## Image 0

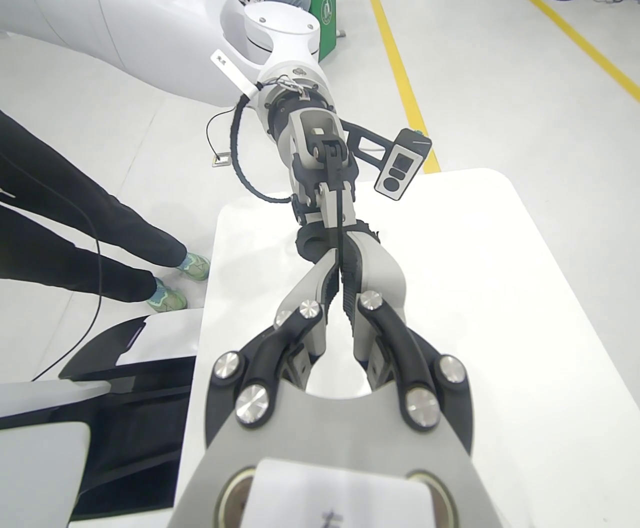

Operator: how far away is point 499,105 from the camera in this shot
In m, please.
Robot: roughly 1.55 m
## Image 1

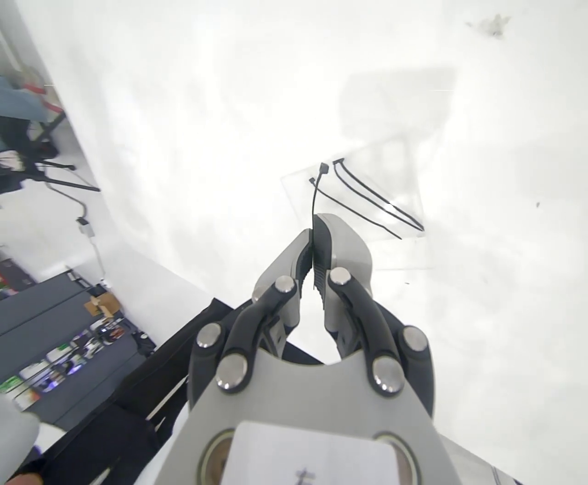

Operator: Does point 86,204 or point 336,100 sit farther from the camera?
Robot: point 86,204
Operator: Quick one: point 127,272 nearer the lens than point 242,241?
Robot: no
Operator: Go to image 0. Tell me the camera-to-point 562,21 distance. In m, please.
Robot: roughly 1.94 m
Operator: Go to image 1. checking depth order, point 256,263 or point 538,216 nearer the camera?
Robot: point 538,216
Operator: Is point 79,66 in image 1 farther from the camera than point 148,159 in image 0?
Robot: no
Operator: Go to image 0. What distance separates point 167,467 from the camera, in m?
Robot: roughly 0.53 m
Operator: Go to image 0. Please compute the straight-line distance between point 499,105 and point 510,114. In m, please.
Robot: roughly 0.11 m
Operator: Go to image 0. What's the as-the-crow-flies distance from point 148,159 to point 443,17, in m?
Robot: roughly 2.81 m
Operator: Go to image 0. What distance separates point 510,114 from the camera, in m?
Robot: roughly 1.51 m
